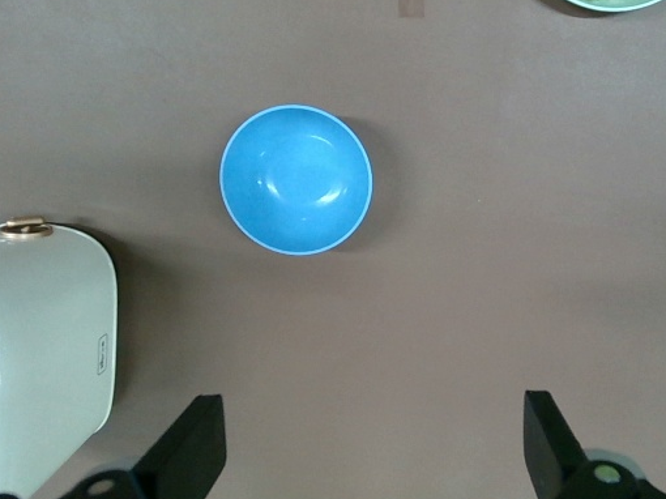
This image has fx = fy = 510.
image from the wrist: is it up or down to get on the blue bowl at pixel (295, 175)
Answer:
That's a move up.
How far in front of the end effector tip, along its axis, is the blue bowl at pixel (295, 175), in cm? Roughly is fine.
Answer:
34cm forward.
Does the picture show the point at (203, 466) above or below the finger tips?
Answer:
In the picture, the point at (203, 466) is below the finger tips.
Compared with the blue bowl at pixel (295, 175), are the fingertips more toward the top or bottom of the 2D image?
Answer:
The fingertips are nearer the bottom of the 2D image than the blue bowl at pixel (295, 175).
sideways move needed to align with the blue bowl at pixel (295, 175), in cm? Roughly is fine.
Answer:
Something like 10cm to the left.
